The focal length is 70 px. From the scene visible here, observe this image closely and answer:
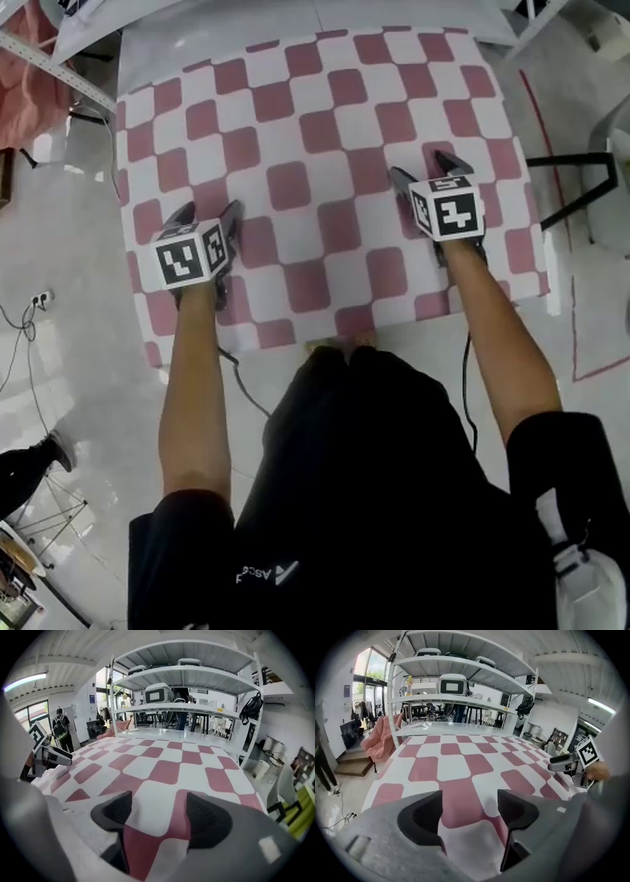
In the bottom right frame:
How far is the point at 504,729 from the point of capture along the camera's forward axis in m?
1.735

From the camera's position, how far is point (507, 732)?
1.449 m

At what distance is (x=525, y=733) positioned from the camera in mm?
3909

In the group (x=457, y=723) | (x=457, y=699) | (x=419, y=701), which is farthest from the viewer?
(x=457, y=723)

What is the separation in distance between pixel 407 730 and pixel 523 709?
166.4 centimetres

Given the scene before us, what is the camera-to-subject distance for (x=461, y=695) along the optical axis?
0.670 m

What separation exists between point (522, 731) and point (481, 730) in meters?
0.833

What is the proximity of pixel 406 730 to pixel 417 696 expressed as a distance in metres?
0.413

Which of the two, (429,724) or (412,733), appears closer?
(412,733)

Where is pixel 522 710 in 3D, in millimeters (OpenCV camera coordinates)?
(811, -706, 955)

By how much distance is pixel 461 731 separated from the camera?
0.897 metres

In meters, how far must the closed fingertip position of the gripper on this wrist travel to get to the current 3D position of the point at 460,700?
0.844

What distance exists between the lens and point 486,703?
2.514 ft

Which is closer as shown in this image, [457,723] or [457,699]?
[457,699]

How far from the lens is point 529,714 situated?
1.055 meters

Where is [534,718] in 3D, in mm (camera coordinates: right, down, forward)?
(3993, -2397, 3685)

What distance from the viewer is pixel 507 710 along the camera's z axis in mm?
897

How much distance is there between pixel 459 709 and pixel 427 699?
42.25 inches

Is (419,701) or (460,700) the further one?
(419,701)

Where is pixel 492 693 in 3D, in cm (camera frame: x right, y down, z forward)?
(123.6, -387.8, 380.7)

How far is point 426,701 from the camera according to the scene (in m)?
0.828

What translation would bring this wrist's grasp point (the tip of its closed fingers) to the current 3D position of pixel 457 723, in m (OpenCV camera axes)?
(-0.272, -0.616, 1.159)

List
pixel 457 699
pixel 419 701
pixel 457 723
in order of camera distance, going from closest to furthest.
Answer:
pixel 457 699, pixel 419 701, pixel 457 723

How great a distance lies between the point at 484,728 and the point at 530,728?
14.843 feet

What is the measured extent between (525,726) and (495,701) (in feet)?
10.882
